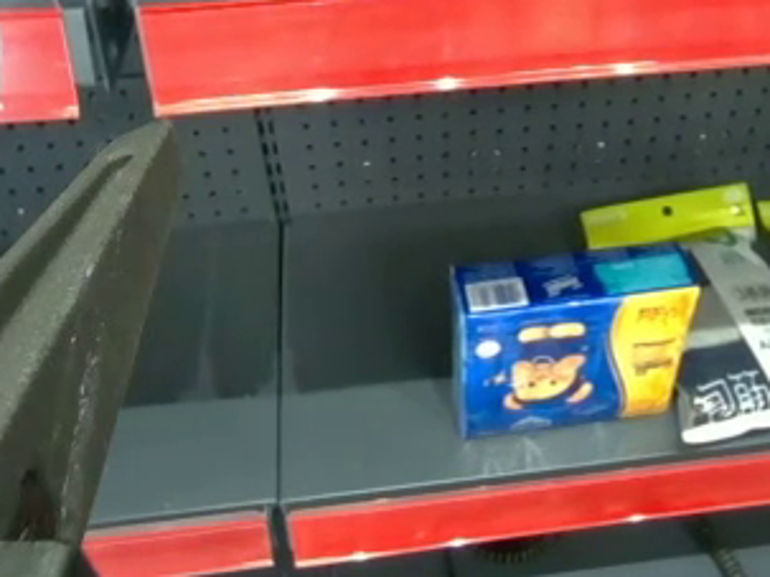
true width of the blue box at (573, 319) (mm)	162
